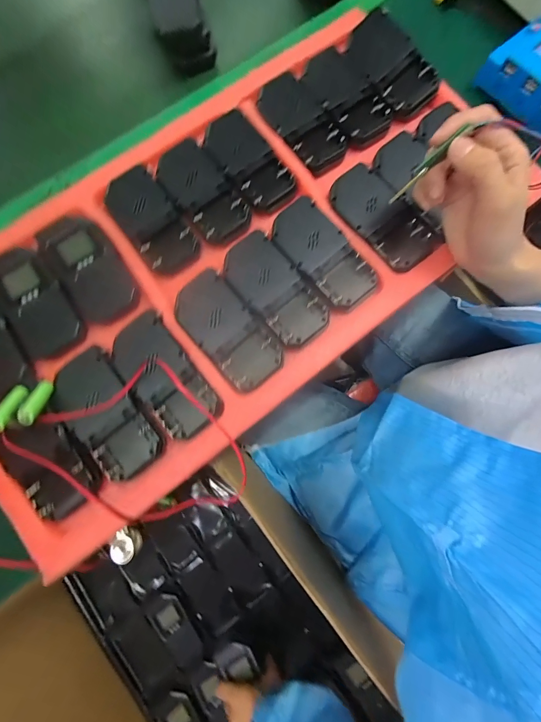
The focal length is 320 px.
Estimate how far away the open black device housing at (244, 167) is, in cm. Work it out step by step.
Opposite edges: (214, 121), (281, 205)
True size ≈ 11.2 cm
Size in pixels = √((281 - 214)² + (205 - 121)²) = 107 px
Depth = focal length × true size / size in pixels = 320 × 11.2 / 107 = 33.5 cm
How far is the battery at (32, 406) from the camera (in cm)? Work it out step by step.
Opposite edges: (52, 382), (18, 424)
True size ≈ 4.4 cm
Size in pixels = √((52 - 18)² + (424 - 382)²) = 54 px
Depth = focal length × true size / size in pixels = 320 × 4.4 / 54 = 26.1 cm
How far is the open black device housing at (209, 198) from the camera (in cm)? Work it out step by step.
Opposite edges: (168, 150), (236, 237)
True size ≈ 11.3 cm
Size in pixels = √((236 - 168)² + (237 - 150)²) = 110 px
Depth = focal length × true size / size in pixels = 320 × 11.3 / 110 = 32.9 cm
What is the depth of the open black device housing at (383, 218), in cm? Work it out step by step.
Opposite edges: (343, 174), (426, 258)
True size ≈ 11.5 cm
Size in pixels = √((426 - 343)² + (258 - 174)²) = 118 px
Depth = focal length × true size / size in pixels = 320 × 11.5 / 118 = 31.2 cm
